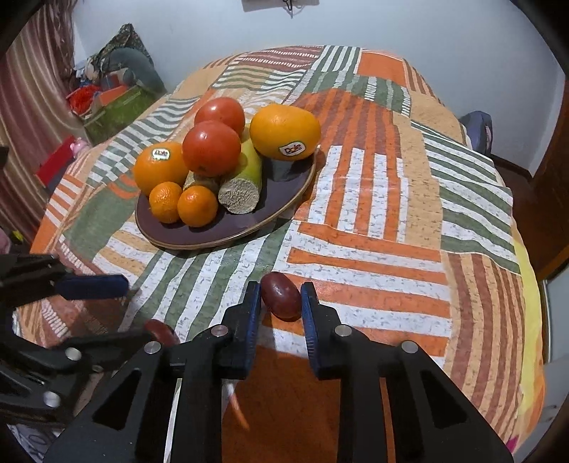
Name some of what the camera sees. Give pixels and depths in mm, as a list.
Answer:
- bedspread (373, 221): 157 mm
- dark purple plate (285, 199): 166 mm

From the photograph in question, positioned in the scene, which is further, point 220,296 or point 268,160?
point 268,160

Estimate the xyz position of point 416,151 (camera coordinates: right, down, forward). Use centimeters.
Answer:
(15.8, -9.7, 20.2)

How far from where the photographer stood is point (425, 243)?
14.4cm

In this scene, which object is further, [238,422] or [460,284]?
[460,284]

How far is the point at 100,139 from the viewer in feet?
3.555

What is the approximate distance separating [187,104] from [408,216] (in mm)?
464

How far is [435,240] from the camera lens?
0.142 meters

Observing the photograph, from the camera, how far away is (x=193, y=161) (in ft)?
0.487

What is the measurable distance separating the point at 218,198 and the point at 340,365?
14.9cm

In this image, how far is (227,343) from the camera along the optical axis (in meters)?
0.074

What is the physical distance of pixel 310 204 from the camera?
0.562 feet

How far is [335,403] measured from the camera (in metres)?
0.087

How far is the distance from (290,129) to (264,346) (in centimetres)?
15.3

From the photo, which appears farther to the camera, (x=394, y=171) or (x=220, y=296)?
(x=394, y=171)

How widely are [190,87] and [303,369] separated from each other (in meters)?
0.579

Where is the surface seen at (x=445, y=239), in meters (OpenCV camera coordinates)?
(0.134, 0.003, 0.140)

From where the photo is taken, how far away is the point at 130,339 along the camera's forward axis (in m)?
0.081
